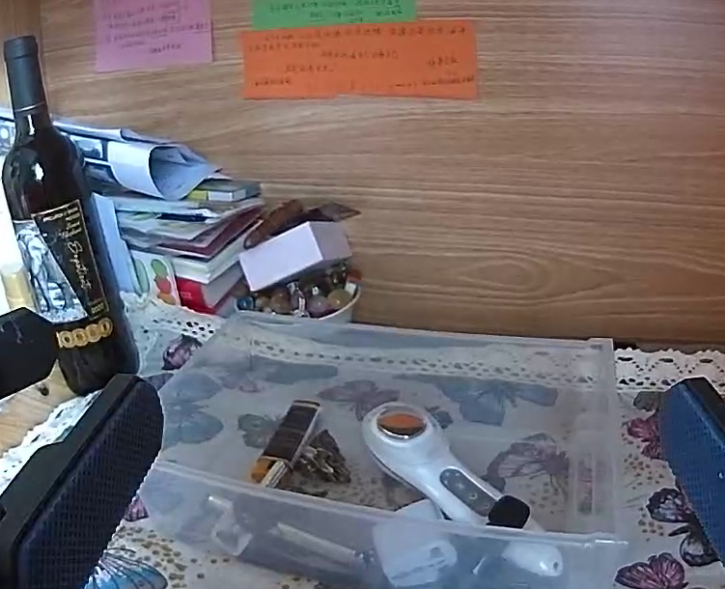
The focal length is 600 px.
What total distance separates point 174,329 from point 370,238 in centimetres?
18.9

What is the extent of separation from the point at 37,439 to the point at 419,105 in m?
0.407

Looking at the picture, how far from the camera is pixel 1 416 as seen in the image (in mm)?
437

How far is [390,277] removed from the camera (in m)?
0.538

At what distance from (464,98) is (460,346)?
0.201 m

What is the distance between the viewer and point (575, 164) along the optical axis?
0.440 meters

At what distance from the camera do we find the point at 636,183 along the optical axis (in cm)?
43.0

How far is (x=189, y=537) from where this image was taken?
0.311 meters

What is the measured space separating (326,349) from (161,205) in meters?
0.181

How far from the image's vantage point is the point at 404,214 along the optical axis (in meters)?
0.508

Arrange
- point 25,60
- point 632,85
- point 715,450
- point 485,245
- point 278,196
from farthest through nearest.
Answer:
point 278,196, point 485,245, point 632,85, point 25,60, point 715,450

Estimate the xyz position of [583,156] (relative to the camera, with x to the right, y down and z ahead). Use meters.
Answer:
(0.173, -0.106, 0.435)

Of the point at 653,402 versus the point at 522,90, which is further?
the point at 522,90

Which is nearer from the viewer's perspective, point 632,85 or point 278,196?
point 632,85

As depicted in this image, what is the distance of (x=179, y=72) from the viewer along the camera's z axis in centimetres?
51.4

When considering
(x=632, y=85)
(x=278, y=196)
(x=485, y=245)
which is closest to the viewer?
(x=632, y=85)

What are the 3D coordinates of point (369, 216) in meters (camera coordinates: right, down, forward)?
(0.006, -0.068, 0.519)

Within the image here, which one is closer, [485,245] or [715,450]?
[715,450]

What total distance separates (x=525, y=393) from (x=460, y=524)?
0.202 m

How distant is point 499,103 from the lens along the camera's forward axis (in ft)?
1.439

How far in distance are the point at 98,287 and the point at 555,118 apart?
38.2cm

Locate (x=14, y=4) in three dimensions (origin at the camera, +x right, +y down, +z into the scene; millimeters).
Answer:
(-372, -285, 490)

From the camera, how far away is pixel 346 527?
0.256 meters
